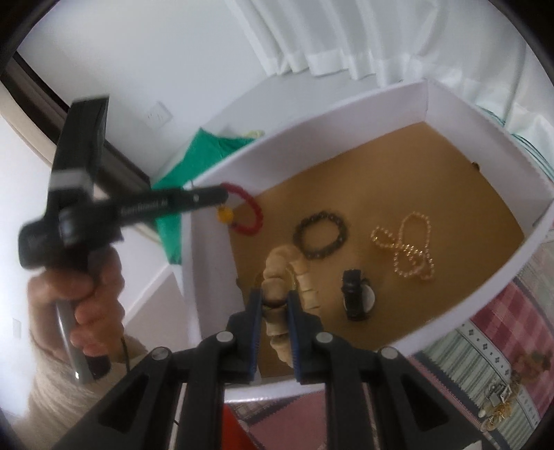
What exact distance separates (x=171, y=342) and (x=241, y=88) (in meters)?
1.429

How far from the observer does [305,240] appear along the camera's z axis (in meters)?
0.297

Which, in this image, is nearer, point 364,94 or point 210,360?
point 210,360

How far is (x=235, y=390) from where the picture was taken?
152mm

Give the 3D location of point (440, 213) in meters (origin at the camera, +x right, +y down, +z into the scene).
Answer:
(0.229, -0.035, 0.224)

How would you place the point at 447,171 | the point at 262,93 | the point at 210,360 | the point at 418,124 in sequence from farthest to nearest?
the point at 262,93 → the point at 418,124 → the point at 447,171 → the point at 210,360

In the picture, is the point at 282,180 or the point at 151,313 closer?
the point at 282,180

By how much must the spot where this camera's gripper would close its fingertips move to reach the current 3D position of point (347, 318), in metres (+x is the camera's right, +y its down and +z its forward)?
(0.085, 0.056, 0.096)

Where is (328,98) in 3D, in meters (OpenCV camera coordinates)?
(0.148, -0.377, 0.463)

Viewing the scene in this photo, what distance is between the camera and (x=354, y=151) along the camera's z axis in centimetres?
32.7

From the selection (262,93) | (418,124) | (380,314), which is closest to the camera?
(380,314)

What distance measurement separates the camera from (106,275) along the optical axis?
0.366 feet

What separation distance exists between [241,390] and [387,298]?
18.7cm

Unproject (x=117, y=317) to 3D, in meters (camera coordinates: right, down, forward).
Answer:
(-0.116, 0.058, 0.119)

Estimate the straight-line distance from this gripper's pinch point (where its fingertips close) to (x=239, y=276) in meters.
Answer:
0.198

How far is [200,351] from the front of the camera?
2.55 inches

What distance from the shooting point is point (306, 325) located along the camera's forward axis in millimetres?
81

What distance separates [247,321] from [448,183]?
33.4cm

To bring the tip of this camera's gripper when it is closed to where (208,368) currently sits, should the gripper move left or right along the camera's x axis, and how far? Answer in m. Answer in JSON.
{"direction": "left", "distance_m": 0.022}

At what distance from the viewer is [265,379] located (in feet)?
0.756

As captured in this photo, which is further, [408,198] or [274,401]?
[408,198]

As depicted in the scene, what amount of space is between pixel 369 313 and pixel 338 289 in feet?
0.165

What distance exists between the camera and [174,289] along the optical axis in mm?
1268

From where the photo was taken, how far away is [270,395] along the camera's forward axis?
138 millimetres

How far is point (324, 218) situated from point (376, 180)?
0.103 m

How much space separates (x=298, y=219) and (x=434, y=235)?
19.9 centimetres

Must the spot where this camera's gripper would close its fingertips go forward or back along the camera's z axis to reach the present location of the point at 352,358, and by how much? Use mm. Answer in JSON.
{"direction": "back", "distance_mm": 72}
